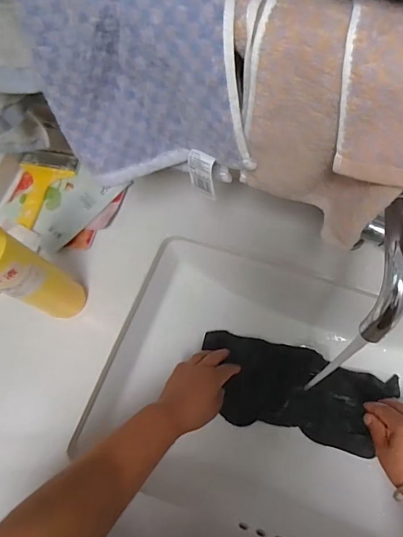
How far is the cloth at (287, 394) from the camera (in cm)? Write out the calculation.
Opposite edges: (201, 347), (399, 398)
Real size ≈ 32.5 cm
Apparent size = √((399 - 201)² + (398 - 347)²) = 204 px
Focal length ≈ 410 px
Depth = focal length × real size / apparent size = 410 × 32.5 / 204 = 65.3 cm
